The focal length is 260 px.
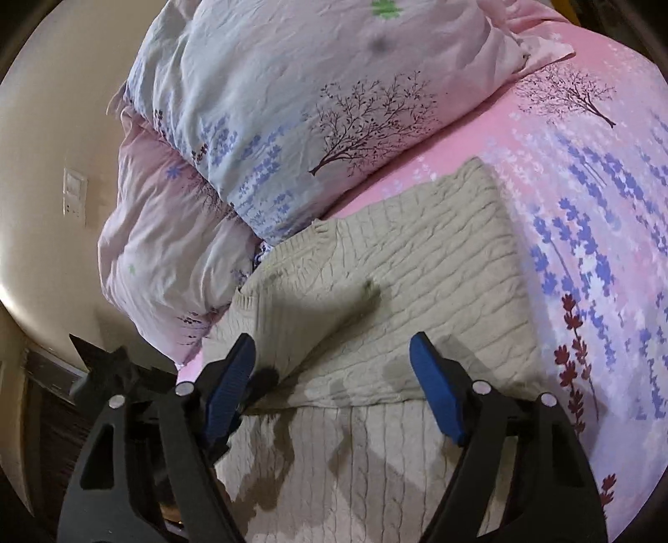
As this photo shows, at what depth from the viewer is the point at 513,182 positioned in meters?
0.136

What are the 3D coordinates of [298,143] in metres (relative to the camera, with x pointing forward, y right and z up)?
(0.218, -0.033, 0.121)

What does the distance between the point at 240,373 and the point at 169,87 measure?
12.58 inches

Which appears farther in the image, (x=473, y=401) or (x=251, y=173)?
(x=251, y=173)

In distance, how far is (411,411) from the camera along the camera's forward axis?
12.7 centimetres

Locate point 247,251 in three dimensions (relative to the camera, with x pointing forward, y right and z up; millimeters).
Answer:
(371, -129, 31)

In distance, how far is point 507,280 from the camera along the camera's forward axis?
0.104 meters

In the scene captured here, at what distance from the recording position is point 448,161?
0.189 m

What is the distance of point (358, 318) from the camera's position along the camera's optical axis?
0.183 meters

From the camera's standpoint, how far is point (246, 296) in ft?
1.146

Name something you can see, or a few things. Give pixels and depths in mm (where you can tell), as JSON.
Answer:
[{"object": "printed sheet", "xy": [606, 230]}, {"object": "wall switch", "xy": [73, 192]}, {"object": "floral pillow", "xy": [292, 105], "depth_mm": 190}, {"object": "sweater", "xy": [397, 293], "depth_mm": 164}]

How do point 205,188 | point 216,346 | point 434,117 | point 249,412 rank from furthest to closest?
1. point 216,346
2. point 205,188
3. point 249,412
4. point 434,117

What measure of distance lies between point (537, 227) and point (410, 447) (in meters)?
0.147

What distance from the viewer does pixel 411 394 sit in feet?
0.414

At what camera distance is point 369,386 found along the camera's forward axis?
148 millimetres

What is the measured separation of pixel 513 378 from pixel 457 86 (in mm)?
220

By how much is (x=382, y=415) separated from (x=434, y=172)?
0.632 ft

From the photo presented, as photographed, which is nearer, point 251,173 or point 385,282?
point 385,282
